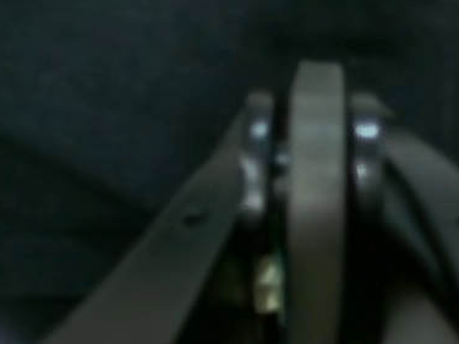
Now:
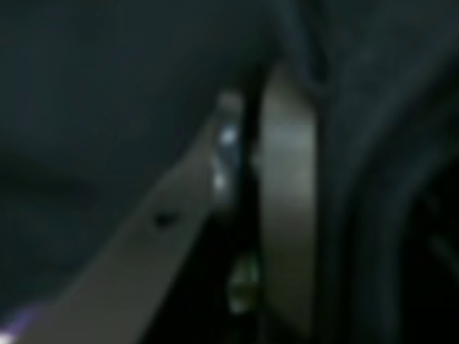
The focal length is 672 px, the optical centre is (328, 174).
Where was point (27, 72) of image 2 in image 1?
out of view
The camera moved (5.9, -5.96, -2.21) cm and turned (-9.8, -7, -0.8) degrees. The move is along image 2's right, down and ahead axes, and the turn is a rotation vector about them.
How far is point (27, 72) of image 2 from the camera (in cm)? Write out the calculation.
Match in image 1: out of view, so can't triangulate
Depth by eye ~ 18.2 cm
